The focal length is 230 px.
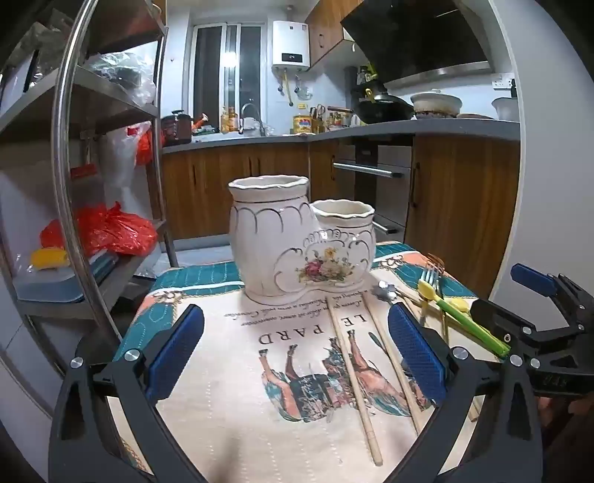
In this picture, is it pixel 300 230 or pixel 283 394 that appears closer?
pixel 283 394

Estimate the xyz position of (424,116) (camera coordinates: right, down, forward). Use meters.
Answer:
(0.548, -0.532, 0.733)

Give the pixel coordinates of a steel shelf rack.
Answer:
[92,111]

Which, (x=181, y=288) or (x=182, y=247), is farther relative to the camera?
(x=182, y=247)

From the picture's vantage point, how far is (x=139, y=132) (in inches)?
28.85

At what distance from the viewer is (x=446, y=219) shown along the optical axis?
1.789 feet

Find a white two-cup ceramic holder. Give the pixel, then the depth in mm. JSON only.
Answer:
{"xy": [297, 242], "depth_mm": 221}

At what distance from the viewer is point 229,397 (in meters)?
0.139

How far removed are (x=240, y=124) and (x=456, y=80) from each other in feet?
5.831

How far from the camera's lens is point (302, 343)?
0.642 ft

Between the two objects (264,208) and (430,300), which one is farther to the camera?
(430,300)

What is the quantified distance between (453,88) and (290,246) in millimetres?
1348

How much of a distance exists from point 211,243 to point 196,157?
644 millimetres

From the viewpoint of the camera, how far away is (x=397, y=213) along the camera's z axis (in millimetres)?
773

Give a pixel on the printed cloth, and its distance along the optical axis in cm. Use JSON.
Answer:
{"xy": [222, 408], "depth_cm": 12.8}

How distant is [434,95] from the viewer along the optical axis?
2.115 feet

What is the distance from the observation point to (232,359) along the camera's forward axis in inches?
6.93

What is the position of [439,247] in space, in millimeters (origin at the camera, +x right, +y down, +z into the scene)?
(436, 9, 589)

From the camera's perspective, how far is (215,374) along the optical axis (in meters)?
0.159

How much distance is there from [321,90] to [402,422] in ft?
7.313
